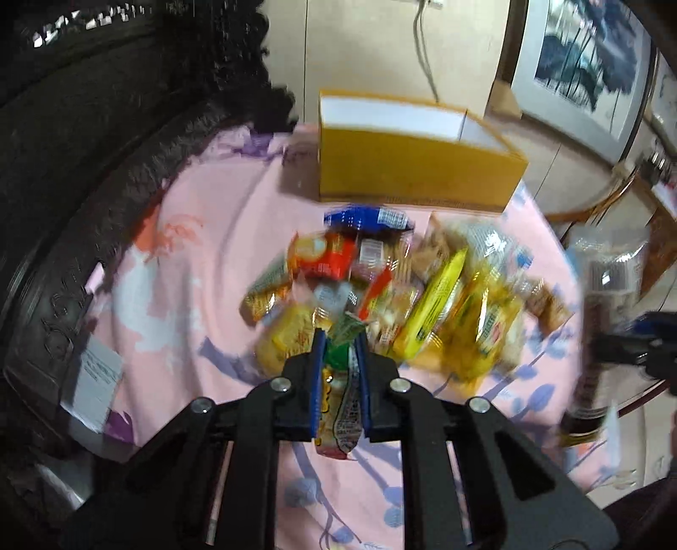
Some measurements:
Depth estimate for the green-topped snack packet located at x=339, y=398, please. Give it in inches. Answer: approx. 4.1 inches
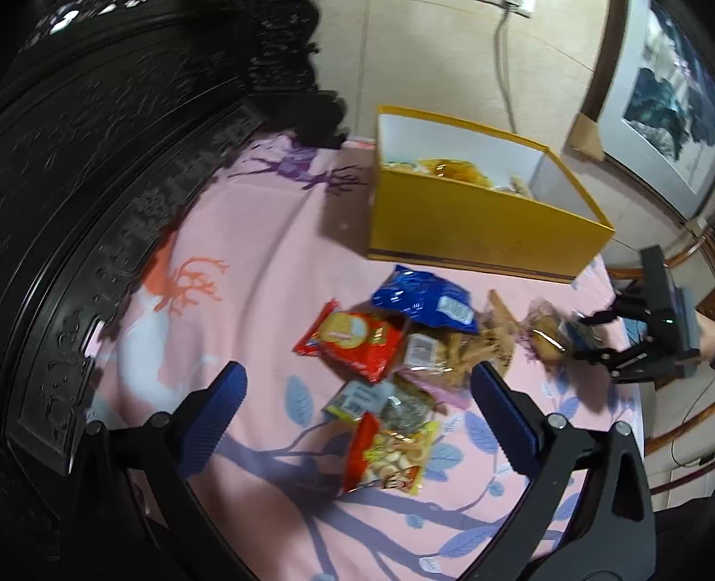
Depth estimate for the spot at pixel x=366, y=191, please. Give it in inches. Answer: approx. 16.1 inches
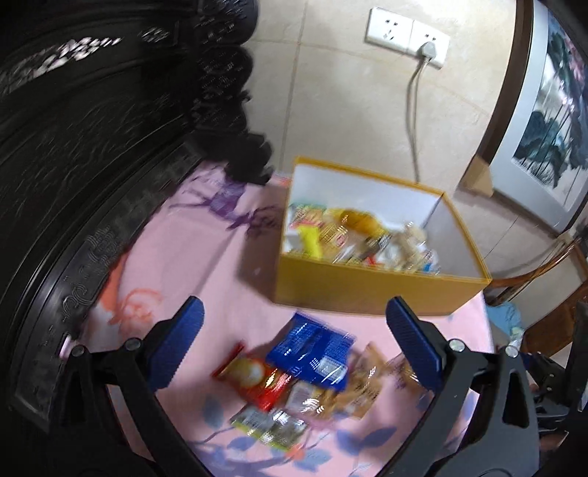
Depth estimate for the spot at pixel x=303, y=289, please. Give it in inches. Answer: approx. 10.8 inches
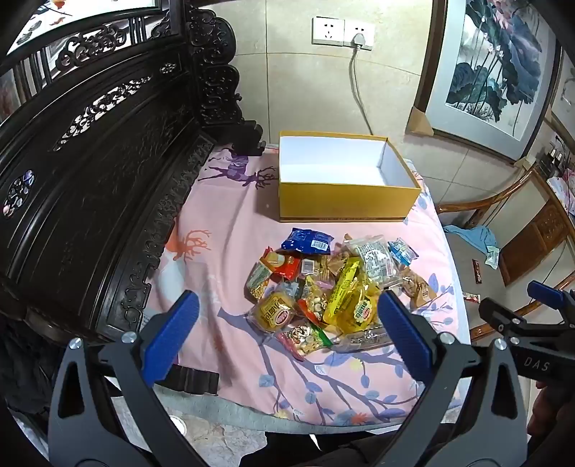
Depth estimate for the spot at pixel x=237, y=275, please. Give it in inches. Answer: approx. 17.2 inches
